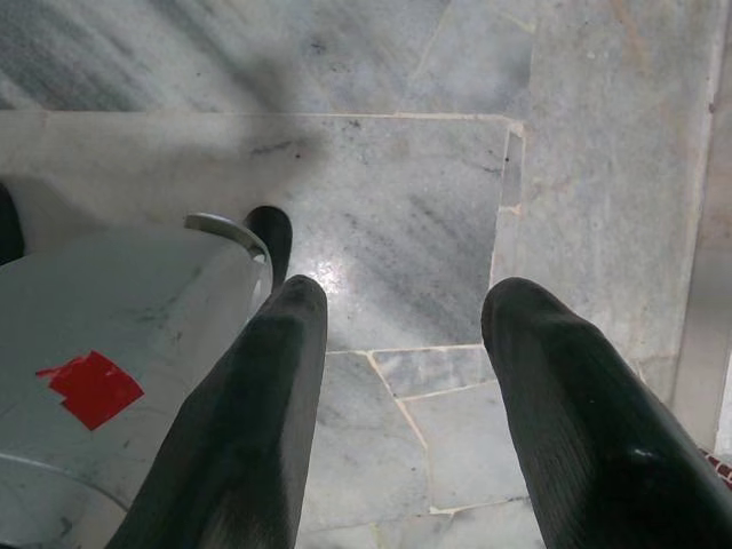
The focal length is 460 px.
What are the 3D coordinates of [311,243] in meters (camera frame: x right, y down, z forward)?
(-0.071, -0.033, 0.632)

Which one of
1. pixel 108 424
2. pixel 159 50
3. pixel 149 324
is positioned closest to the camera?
pixel 108 424

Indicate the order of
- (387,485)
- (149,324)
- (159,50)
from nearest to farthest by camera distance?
(149,324)
(159,50)
(387,485)

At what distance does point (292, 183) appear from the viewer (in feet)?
2.02

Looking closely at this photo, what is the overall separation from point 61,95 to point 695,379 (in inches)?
39.08

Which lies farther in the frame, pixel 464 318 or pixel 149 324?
pixel 464 318

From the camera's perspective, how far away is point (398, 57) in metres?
0.61

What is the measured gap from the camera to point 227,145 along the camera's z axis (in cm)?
60.1

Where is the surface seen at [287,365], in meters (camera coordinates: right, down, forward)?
(-0.011, 0.014, 0.066)

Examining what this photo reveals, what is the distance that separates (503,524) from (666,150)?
636 millimetres

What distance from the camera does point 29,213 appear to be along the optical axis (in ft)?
1.92

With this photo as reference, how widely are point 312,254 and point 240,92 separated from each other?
227 mm

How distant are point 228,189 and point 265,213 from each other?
2.38 inches

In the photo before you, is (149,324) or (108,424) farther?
(149,324)

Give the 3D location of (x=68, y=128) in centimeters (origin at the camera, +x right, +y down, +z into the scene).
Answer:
(-36.6, -17.1, 57.6)

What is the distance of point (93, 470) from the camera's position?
109mm

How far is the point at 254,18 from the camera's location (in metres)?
0.58

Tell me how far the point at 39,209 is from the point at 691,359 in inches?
38.13

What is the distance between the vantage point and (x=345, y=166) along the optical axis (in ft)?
2.04

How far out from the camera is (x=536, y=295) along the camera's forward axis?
0.09 meters

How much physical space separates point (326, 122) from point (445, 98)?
0.16 metres

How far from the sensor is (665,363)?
2.466 ft
